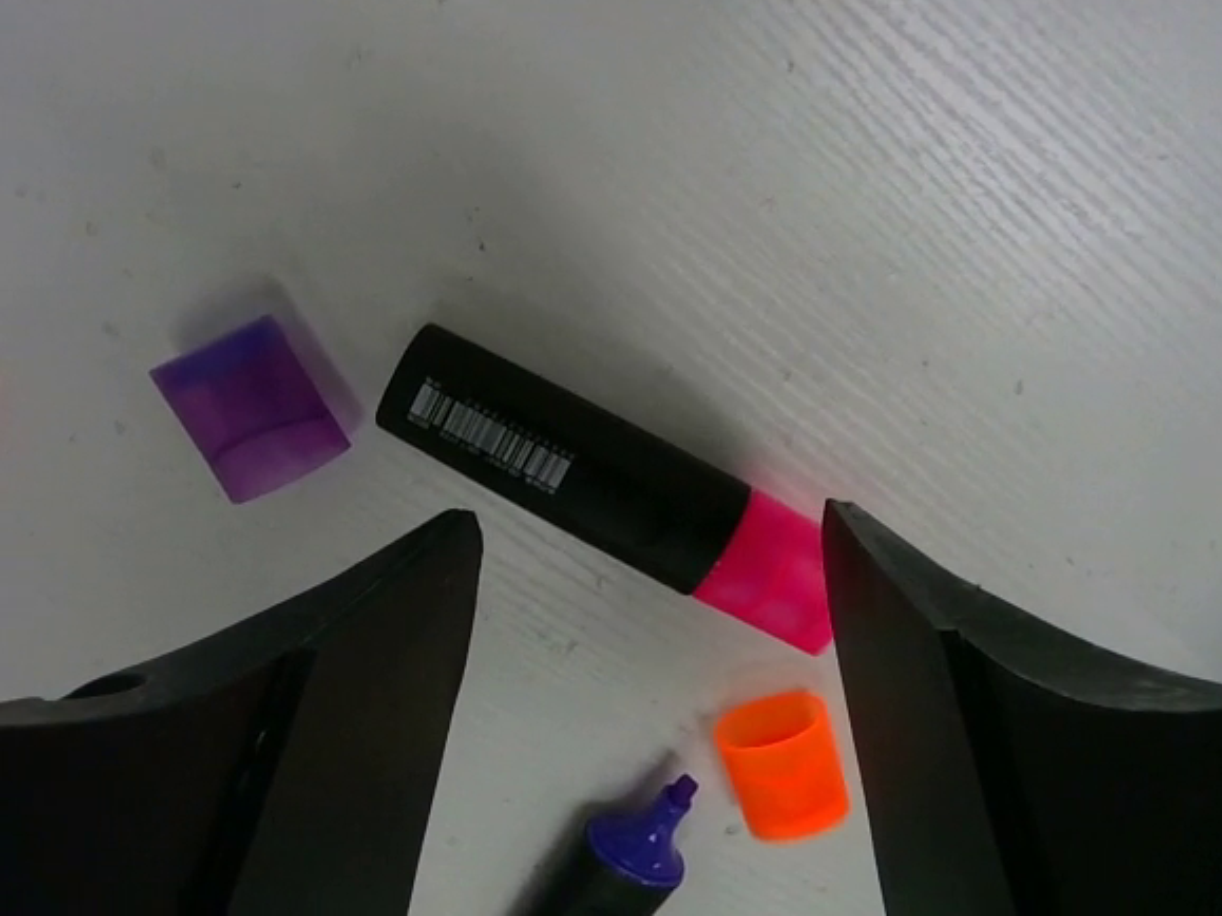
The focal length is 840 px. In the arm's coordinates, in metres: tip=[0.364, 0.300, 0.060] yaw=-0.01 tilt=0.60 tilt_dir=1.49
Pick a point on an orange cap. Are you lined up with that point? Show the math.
Orange cap: at (775, 741)
Where the gripper would land if lowered vertically: (649, 494)
Offset right in the picture ≈ 0.028 m
Offset up in the picture ≈ -0.066 m
Picture right, in the arm's axes = (cos(yaw), sin(yaw)) = (cos(-0.01), sin(-0.01)) = (1.000, -0.010)
Picture up, in the arm's axes = (-sin(yaw), cos(yaw)) = (0.010, 1.000)
Move = offset right * picture right + offset up * picture up = 0.028 * (1.000, -0.010) + (-0.066) * (0.010, 1.000) = (0.027, -0.066) m
New position = tip + move = (0.364, 0.300) + (0.027, -0.066) = (0.391, 0.234) m
Length of the move = sqrt(0.027^2 + (-0.066)^2) = 0.071 m
Lined up (within 0.02 m)? 0.071 >= 0.02, so no
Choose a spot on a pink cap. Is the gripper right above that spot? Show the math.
Pink cap: at (767, 579)
Where the gripper would land if lowered vertically: (649, 494)
Offset right in the picture ≈ 0.023 m
Offset up in the picture ≈ -0.020 m
Picture right, in the arm's axes = (cos(yaw), sin(yaw)) = (cos(-0.01), sin(-0.01)) = (1.000, -0.010)
Picture up, in the arm's axes = (-sin(yaw), cos(yaw)) = (0.010, 1.000)
Move = offset right * picture right + offset up * picture up = 0.023 * (1.000, -0.010) + (-0.020) * (0.010, 1.000) = (0.023, -0.020) m
New position = tip + move = (0.364, 0.300) + (0.023, -0.020) = (0.387, 0.280) m
Length of the move = sqrt(0.023^2 + (-0.020)^2) = 0.030 m
Lined up (within 0.02 m)? 0.030 >= 0.02, so no
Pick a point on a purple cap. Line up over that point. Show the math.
Purple cap: at (241, 393)
Where the gripper would land if lowered vertically: (649, 494)
Offset right in the picture ≈ -0.077 m
Offset up in the picture ≈ 0.021 m
Picture right, in the arm's axes = (cos(yaw), sin(yaw)) = (cos(-0.01), sin(-0.01)) = (1.000, -0.010)
Picture up, in the arm's axes = (-sin(yaw), cos(yaw)) = (0.010, 1.000)
Move = offset right * picture right + offset up * picture up = -0.077 * (1.000, -0.010) + 0.021 * (0.010, 1.000) = (-0.077, 0.022) m
New position = tip + move = (0.364, 0.300) + (-0.077, 0.022) = (0.287, 0.322) m
Length of the move = sqrt((-0.077)^2 + 0.022^2) = 0.080 m
Lined up to begin with (within 0.02 m)? 0.080 >= 0.02, so no
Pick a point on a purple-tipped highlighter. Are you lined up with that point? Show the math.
Purple-tipped highlighter: at (625, 868)
Where the gripper would land if lowered vertically: (649, 494)
Offset right in the picture ≈ -0.008 m
Offset up in the picture ≈ -0.097 m
Picture right, in the arm's axes = (cos(yaw), sin(yaw)) = (cos(-0.01), sin(-0.01)) = (1.000, -0.010)
Picture up, in the arm's axes = (-sin(yaw), cos(yaw)) = (0.010, 1.000)
Move = offset right * picture right + offset up * picture up = -0.008 * (1.000, -0.010) + (-0.097) * (0.010, 1.000) = (-0.009, -0.097) m
New position = tip + move = (0.364, 0.300) + (-0.009, -0.097) = (0.355, 0.203) m
Length of the move = sqrt((-0.009)^2 + (-0.097)^2) = 0.097 m
Lined up (within 0.02 m)? 0.097 >= 0.02, so no
